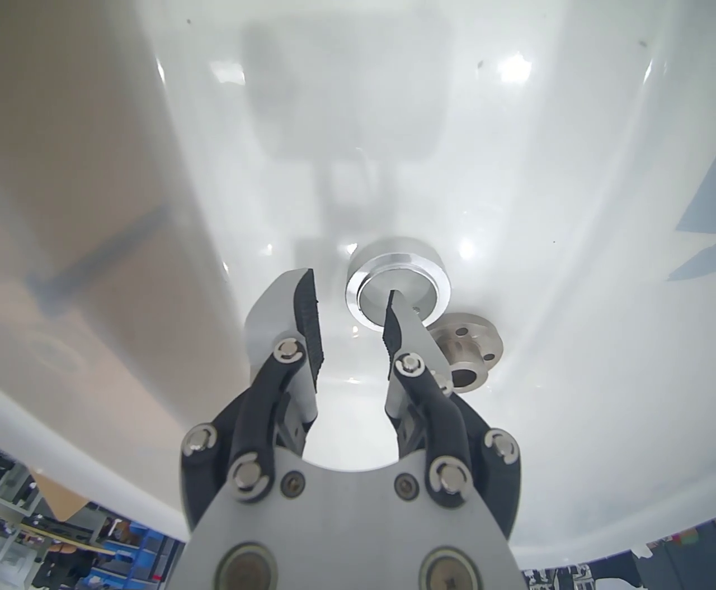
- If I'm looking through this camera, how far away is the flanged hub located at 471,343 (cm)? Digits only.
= 14.1
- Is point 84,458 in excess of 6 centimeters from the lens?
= Yes
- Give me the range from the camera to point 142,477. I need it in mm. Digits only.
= 95
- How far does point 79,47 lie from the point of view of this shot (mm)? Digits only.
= 62
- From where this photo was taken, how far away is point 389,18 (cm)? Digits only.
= 7.6
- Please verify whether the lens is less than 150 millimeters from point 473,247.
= Yes
